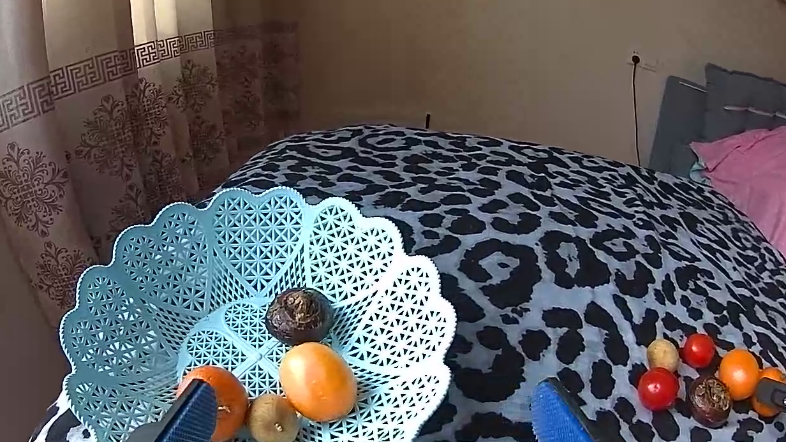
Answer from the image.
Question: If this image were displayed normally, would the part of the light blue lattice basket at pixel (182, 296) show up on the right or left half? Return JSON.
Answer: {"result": "left"}

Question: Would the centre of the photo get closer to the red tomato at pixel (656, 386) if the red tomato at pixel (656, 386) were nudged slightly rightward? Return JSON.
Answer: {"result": "no"}

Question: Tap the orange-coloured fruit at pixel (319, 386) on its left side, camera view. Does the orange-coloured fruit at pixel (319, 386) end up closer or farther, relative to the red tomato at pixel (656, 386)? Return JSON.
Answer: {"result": "closer"}

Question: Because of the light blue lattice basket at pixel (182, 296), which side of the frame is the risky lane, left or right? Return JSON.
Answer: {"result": "left"}

